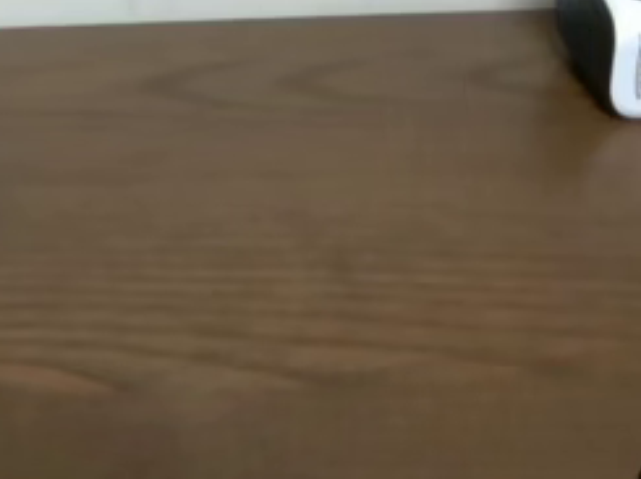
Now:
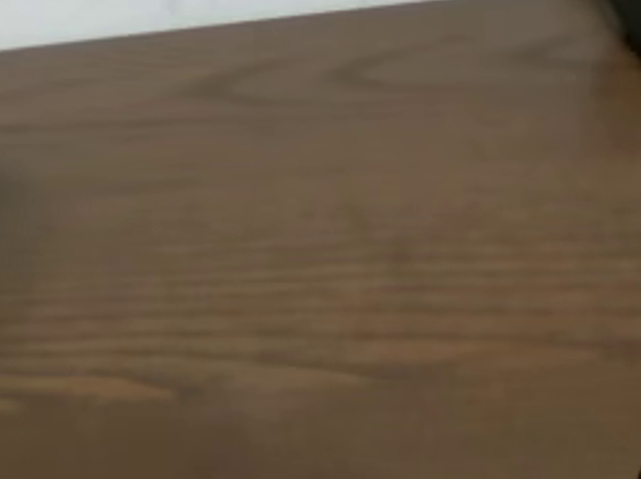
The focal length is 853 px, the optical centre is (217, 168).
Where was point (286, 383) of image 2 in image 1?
[222, 384]
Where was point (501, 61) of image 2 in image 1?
[450, 79]
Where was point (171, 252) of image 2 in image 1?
[114, 246]
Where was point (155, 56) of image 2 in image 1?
[110, 48]
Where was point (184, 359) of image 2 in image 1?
[121, 355]
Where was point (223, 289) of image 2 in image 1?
[164, 286]
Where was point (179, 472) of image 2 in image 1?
[109, 467]
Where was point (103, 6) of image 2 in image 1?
out of view
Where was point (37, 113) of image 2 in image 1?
out of view
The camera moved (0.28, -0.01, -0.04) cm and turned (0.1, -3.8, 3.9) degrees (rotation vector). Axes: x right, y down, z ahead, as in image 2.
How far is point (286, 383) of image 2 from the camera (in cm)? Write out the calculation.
Same point in image 1: (222, 384)
Lens distortion: small
Without the rotation = (222, 384) rotated by (-0.1, 3.8, -3.9) degrees = (293, 383)
Shift in x = 293 - 286 = 7 px, too small to triangulate
Depth ≈ 32.3 cm
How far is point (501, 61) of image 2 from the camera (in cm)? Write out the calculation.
Same point in image 1: (450, 79)
Lens distortion: small
Without the rotation = (450, 79) rotated by (-0.1, 3.8, -3.9) degrees = (505, 61)
Shift in x = 505 - 501 = 4 px, too small to triangulate
Depth ≈ 51.1 cm
